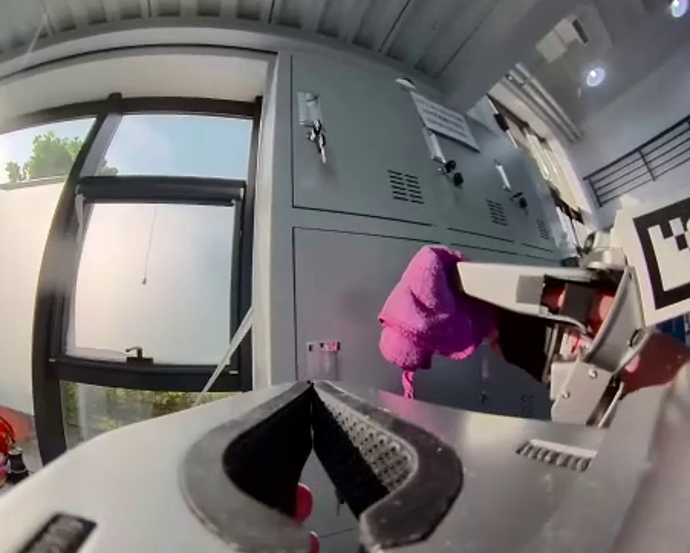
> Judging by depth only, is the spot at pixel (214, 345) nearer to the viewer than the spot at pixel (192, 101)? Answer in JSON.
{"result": true}
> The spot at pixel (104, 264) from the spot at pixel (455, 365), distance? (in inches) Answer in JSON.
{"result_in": 48.9}
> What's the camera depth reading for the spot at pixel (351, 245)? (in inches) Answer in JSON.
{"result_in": 12.5}
